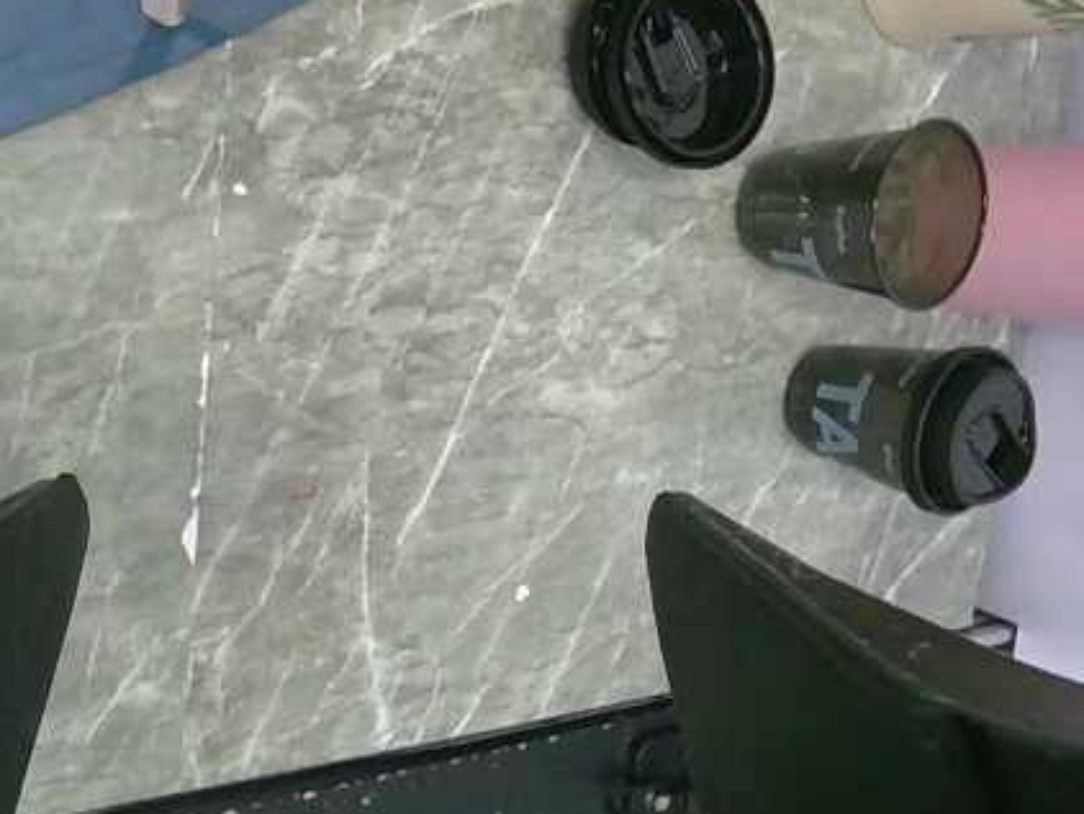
Question: If the fingers spread to 42 mm, is the cup narrow enough for them? Reply YES or NO.
Answer: NO.

Question: Compared to the cup, is the black lid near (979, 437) down or up on screen?
Answer: Down.

Question: Centring the cup horizontally in the frame: does it need to travel right or left?
Answer: Left.

